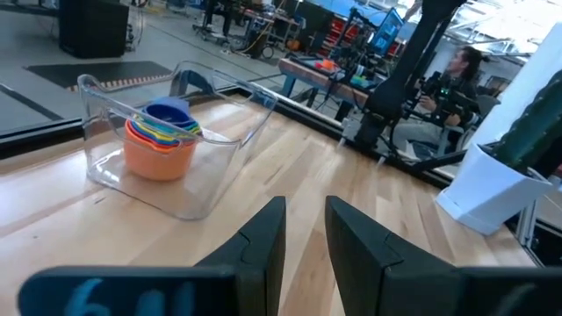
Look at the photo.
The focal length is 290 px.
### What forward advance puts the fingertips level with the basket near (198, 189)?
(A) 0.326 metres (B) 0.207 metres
B

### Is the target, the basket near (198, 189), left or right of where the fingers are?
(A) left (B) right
A

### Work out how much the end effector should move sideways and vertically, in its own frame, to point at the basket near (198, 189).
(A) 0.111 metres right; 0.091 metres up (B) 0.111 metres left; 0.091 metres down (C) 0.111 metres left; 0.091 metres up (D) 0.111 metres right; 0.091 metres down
B

